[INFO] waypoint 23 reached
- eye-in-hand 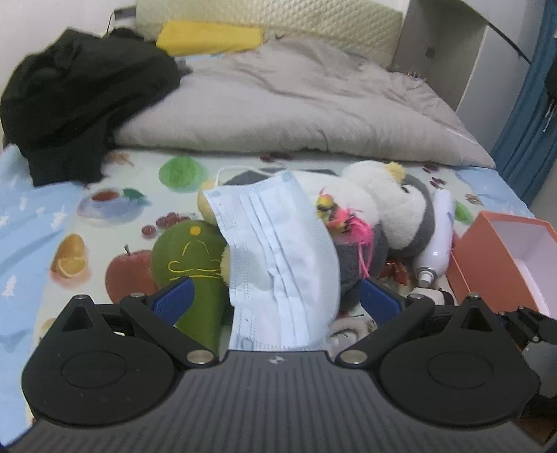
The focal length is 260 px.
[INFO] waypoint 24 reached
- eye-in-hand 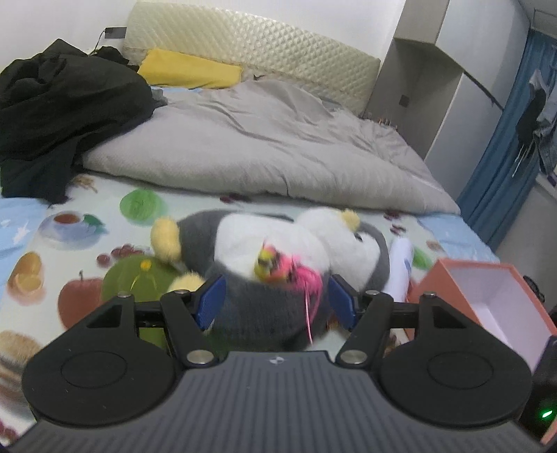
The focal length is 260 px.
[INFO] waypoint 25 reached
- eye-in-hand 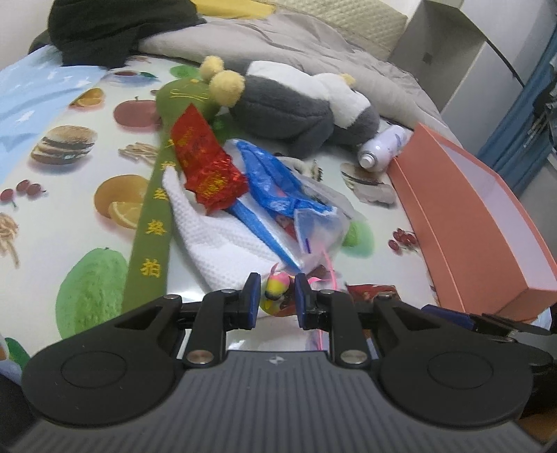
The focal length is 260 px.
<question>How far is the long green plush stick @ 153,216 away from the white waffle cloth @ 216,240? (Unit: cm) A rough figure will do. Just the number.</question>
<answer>6</answer>
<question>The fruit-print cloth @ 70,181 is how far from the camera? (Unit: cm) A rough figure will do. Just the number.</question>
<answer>22</answer>
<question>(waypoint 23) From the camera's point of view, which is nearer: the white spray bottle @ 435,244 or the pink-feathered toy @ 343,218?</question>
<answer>pink-feathered toy</answer>
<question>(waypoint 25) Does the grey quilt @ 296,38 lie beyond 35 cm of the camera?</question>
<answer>yes</answer>
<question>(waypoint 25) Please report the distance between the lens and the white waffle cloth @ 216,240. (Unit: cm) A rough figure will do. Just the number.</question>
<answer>22</answer>
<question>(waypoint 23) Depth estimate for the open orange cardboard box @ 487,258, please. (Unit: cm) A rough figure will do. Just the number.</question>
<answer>27</answer>
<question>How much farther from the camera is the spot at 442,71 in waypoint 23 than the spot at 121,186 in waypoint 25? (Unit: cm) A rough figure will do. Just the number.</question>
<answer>127</answer>
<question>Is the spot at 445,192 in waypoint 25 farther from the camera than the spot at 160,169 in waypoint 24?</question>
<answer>no</answer>
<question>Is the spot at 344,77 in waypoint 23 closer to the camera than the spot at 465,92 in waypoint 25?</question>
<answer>yes</answer>
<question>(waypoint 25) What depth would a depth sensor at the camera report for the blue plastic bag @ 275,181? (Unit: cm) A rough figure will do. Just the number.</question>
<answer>27</answer>
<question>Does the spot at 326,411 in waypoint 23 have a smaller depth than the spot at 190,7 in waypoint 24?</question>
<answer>yes</answer>
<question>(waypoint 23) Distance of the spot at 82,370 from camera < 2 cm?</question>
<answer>no</answer>
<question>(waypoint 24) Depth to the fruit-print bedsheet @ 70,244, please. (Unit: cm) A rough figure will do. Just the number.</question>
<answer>29</answer>
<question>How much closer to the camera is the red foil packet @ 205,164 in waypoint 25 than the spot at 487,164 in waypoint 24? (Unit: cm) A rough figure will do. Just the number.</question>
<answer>157</answer>
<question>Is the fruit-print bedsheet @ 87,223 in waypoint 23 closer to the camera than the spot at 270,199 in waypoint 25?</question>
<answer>no</answer>
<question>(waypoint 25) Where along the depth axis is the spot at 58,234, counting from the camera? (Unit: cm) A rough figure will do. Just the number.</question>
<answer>18</answer>
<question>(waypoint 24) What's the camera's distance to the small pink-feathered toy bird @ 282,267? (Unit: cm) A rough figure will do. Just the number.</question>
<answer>23</answer>
